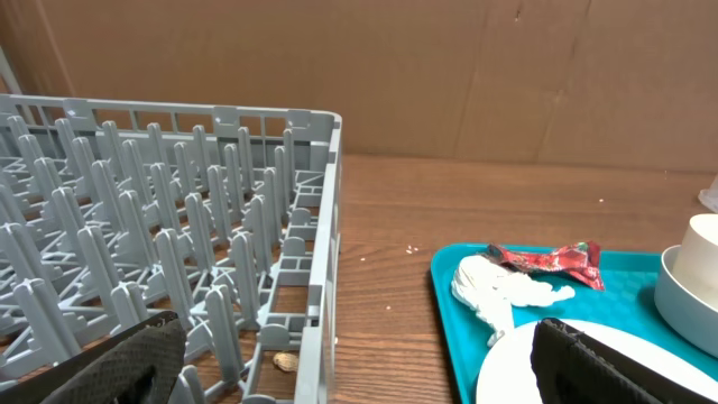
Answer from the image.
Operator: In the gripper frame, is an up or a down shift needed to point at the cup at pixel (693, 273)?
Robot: In the gripper's frame, pointing straight at the cup at pixel (693, 273) requires the gripper to move down.
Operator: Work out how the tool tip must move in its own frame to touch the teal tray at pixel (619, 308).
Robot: The gripper should go 24.3 centimeters to the right, 16.4 centimeters down and 19.0 centimeters forward.
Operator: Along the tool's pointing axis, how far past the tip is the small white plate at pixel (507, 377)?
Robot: 10.2 centimeters forward.
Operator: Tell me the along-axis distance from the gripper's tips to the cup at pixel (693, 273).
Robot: The cup at pixel (693, 273): 16.7 centimeters.
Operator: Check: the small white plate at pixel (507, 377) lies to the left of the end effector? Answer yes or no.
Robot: No.
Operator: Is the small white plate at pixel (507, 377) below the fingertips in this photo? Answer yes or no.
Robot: Yes.
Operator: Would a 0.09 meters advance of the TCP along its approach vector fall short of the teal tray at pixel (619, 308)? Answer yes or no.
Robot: Yes.
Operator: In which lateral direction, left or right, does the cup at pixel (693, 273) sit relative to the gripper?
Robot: Right, judging by the image.
